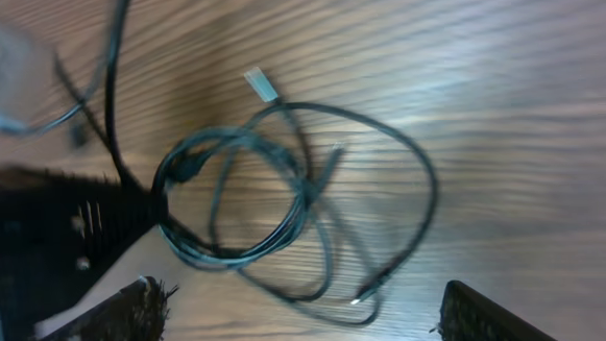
Q1. What depth does the camera see the point at [231, 275] at? Use a full sentence.
A1. Seen from the camera, the point at [231, 275] lies at a depth of 30.2 cm.

Q2. is the point at [604, 173] closer than 40 cm to the camera
Yes or no?
A2. yes

Q3. Along the viewing direction, how far away is the point at [439, 222]? Tell me briefly.
A3. The scene depth at the point at [439, 222] is 22.7 cm.

Q4. Which is farther away in this picture, the point at [558, 254] or the point at [265, 90]? Use a full sentence.
A4. Out of the point at [558, 254] and the point at [265, 90], the one further from the camera is the point at [265, 90].

Q5. Need depth of the point at [405, 309] from the camera. Use a full sentence.
A5. Relative to the camera, the point at [405, 309] sits at a depth of 24.6 cm.

Q6. Estimate depth: the point at [287, 201]. Use a full sentence.
A6. From the viewpoint of this photo, the point at [287, 201] is 26.9 cm away.

